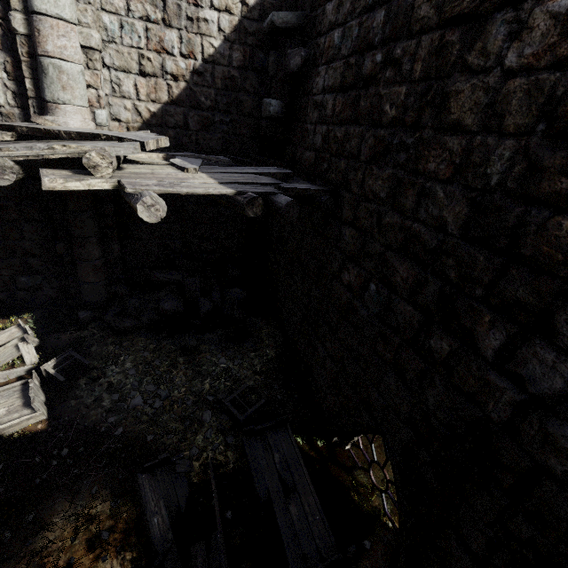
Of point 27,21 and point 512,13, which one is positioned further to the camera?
point 27,21

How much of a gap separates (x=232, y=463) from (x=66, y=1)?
8.75 meters

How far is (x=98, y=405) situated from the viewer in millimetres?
5672

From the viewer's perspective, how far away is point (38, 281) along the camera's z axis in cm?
752

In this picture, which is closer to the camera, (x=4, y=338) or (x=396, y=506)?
(x=396, y=506)

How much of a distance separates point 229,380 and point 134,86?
6.88 m

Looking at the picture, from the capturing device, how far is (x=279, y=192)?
4168 mm

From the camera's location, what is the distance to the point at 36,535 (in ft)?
13.2

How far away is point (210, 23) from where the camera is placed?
20.5 ft

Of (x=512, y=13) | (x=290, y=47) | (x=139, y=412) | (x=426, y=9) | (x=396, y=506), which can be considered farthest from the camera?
(x=290, y=47)

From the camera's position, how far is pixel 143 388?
607 cm

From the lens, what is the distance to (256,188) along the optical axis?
13.6 ft

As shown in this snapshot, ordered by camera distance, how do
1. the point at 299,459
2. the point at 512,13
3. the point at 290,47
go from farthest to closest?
the point at 290,47 → the point at 299,459 → the point at 512,13

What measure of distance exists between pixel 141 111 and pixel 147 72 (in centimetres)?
80

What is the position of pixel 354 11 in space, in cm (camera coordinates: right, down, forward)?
(108, -418, 436)

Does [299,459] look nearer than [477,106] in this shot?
No

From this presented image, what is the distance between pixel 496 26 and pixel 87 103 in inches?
277

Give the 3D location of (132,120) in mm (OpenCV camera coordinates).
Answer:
(-3509, -3797, 6586)

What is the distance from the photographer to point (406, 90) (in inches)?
136

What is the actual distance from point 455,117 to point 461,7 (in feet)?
3.30

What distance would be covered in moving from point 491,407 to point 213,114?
7872 millimetres

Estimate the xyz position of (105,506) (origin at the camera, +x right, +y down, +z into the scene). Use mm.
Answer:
(-2757, 3428, 4379)

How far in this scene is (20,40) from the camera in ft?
17.2
